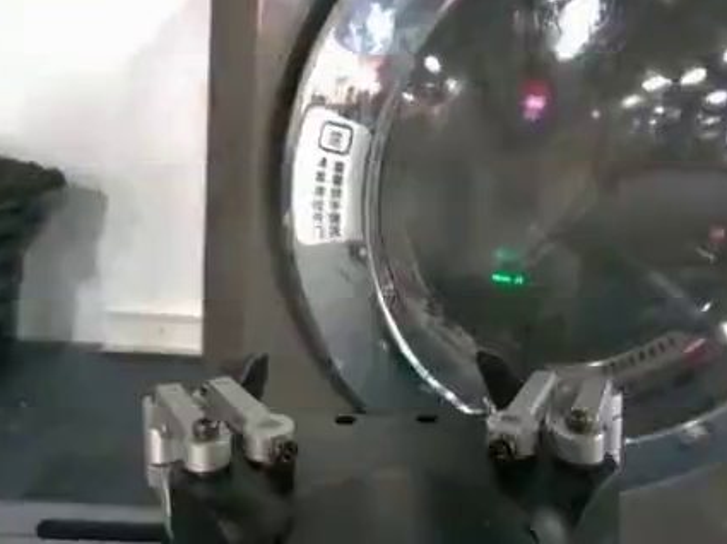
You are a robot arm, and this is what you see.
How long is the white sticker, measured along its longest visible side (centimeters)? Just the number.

10.2

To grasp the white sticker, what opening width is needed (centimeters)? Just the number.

5.4

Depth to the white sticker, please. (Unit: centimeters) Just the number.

43.7

